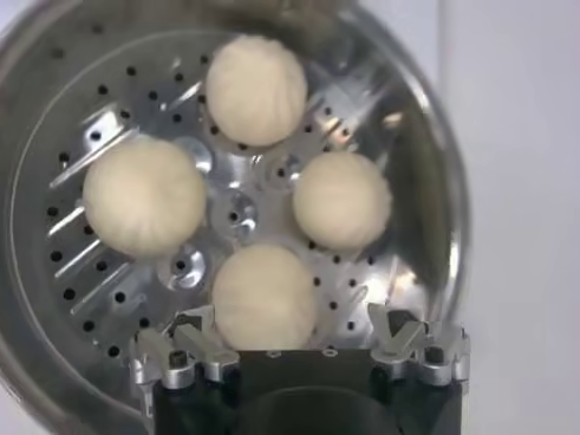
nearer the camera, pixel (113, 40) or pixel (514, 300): pixel (113, 40)
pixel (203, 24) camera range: 11 in
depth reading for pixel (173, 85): 11 in
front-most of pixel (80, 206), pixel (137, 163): pixel (137, 163)
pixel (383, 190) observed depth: 11 in
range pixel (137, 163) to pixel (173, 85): 4 in
